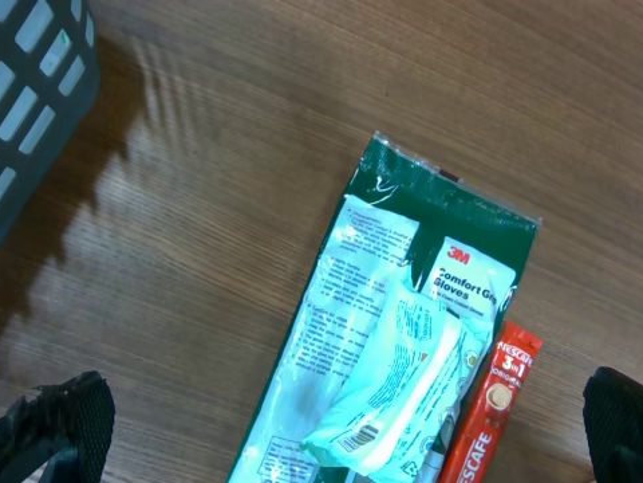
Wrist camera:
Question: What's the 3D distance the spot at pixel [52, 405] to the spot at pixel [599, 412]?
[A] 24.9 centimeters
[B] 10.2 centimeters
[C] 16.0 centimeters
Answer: [B] 10.2 centimeters

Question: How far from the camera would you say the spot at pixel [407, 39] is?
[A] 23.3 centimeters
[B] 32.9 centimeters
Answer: [B] 32.9 centimeters

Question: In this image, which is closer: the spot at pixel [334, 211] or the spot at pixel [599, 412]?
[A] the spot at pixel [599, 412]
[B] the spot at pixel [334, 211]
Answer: [A] the spot at pixel [599, 412]

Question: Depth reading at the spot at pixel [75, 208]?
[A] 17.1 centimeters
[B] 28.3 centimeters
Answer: [B] 28.3 centimeters

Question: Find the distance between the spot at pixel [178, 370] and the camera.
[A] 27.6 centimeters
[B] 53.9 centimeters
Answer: [A] 27.6 centimeters

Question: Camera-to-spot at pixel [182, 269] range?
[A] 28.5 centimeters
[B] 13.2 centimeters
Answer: [A] 28.5 centimeters

